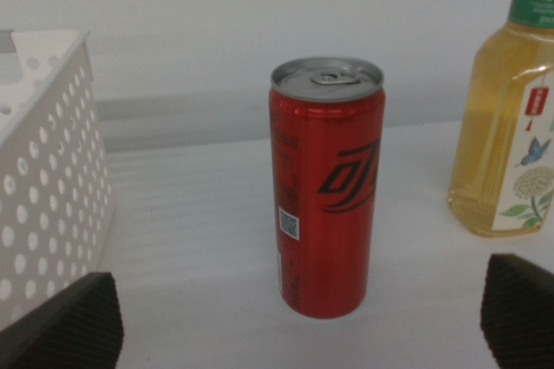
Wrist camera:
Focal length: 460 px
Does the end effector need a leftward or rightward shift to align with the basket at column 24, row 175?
Left, judging by the image.
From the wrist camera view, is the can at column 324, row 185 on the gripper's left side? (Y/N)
N.
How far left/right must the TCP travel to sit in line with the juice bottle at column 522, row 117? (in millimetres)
Looks like 142 mm right.
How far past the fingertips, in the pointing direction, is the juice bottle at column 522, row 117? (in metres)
It's 0.176 m.
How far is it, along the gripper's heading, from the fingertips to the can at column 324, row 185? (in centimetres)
10.9 cm or so.
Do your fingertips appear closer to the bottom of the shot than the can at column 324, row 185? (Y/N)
Y.
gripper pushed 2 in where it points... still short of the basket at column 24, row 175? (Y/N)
Y.
